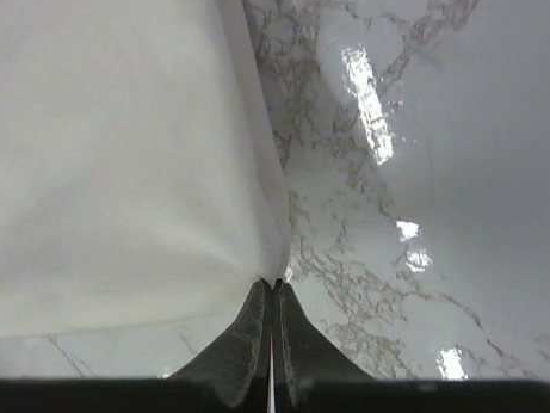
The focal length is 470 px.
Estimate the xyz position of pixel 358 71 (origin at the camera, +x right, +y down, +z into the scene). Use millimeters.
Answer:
(26, -42, 148)

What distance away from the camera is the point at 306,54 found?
0.15 m

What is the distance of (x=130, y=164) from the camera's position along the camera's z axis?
0.655 feet

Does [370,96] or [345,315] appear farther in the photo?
[345,315]

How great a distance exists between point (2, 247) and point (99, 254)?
3.26 inches

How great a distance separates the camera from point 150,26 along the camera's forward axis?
16.8 centimetres

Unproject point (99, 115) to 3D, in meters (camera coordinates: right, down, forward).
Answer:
(-0.075, -0.039, 0.201)

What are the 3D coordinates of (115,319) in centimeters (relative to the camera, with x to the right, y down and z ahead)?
(-7.6, 5.4, 22.0)

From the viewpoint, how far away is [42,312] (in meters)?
0.25

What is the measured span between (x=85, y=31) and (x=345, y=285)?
144 mm

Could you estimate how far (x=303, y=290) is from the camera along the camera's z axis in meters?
0.20

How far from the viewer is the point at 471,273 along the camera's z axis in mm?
155

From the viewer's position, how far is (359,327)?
188mm

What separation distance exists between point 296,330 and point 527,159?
8.5 centimetres

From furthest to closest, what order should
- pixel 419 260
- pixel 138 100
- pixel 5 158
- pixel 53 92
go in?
pixel 5 158 → pixel 53 92 → pixel 138 100 → pixel 419 260

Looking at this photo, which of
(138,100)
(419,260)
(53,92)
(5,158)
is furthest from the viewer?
(5,158)

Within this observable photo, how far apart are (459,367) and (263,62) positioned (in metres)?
0.13

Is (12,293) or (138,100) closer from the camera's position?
(138,100)

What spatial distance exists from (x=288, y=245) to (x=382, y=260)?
39mm

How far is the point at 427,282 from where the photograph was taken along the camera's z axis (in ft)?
0.54

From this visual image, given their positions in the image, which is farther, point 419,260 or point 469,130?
point 419,260

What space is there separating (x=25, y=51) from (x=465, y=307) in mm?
214

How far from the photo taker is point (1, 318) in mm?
269
